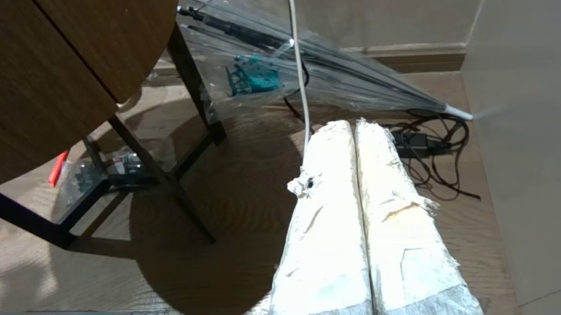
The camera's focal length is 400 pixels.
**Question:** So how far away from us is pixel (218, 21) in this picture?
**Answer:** 739 millimeters.

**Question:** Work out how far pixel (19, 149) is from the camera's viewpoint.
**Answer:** 322 millimeters.

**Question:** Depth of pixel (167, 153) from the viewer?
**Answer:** 847 millimeters.

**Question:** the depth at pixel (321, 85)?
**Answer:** 789 millimeters.

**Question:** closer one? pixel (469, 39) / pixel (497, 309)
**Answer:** Pixel (497, 309).

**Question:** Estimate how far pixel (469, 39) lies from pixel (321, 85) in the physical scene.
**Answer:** 322 millimeters.

